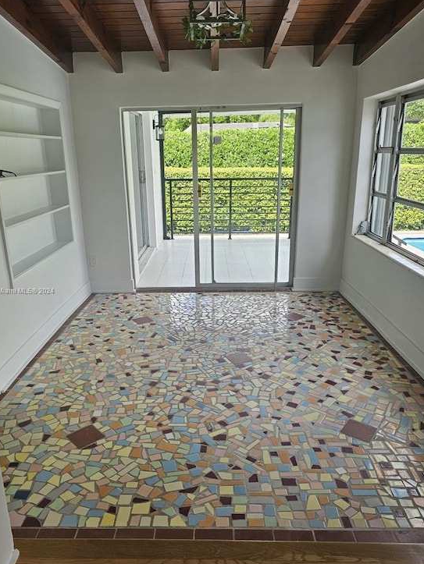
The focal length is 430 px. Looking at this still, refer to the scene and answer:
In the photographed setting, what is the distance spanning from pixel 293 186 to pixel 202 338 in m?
2.10

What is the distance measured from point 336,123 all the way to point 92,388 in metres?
3.54

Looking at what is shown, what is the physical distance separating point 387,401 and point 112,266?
3286mm

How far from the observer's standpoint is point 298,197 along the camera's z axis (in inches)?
187

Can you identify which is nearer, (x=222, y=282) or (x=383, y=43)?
(x=383, y=43)

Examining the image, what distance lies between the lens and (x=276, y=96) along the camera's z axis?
176 inches

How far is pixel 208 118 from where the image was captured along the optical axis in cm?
461

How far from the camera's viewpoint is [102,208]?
4.77 meters

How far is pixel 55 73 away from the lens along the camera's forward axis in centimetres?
407

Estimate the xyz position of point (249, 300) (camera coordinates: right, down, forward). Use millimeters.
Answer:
(405, 205, 4695)

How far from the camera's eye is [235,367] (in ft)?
10.5

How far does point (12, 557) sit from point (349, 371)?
2360mm

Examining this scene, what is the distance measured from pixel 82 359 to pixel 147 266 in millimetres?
2861

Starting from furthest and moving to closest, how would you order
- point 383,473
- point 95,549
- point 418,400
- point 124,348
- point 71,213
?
point 71,213 → point 124,348 → point 418,400 → point 383,473 → point 95,549

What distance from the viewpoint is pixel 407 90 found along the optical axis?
3.55m

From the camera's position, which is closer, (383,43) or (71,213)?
(383,43)

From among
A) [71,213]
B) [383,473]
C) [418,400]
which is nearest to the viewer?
[383,473]

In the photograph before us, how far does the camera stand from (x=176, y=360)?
3320 mm

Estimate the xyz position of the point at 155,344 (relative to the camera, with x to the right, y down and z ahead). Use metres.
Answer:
(-0.47, 0.53, 3.61)

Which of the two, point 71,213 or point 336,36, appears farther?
point 71,213

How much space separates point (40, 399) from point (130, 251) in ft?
7.86

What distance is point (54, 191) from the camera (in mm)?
4361

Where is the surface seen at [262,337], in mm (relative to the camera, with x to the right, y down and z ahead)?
(436, 479, 3724)
